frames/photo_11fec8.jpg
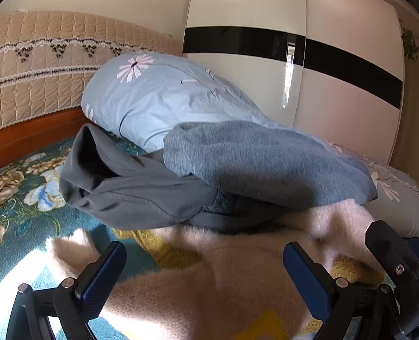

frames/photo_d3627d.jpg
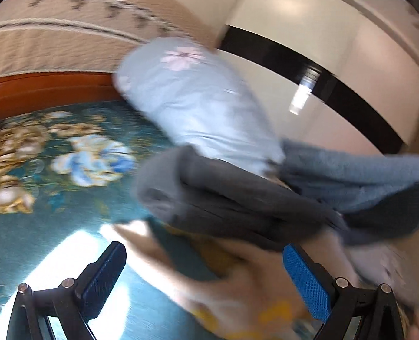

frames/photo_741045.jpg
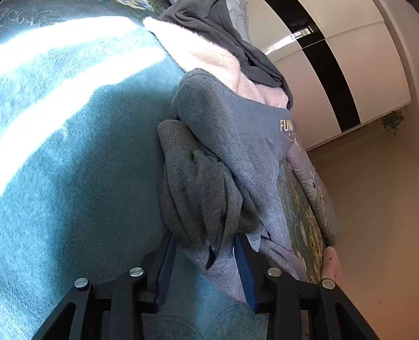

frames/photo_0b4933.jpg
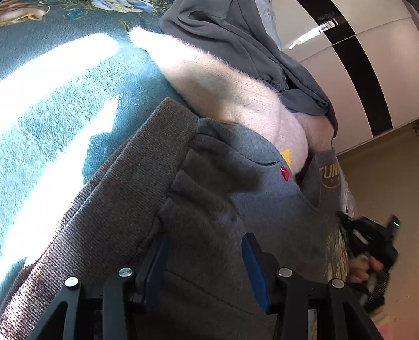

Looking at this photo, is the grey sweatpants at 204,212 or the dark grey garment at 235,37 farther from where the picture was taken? the dark grey garment
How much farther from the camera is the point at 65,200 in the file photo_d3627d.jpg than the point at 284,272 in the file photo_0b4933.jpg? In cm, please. 16.3 centimeters
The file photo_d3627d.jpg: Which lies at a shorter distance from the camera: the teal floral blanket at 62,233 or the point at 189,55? the teal floral blanket at 62,233
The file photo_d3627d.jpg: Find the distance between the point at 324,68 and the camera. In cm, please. 120.6 centimeters
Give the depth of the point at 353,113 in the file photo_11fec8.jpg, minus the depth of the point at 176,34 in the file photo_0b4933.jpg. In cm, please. 91.6 centimeters
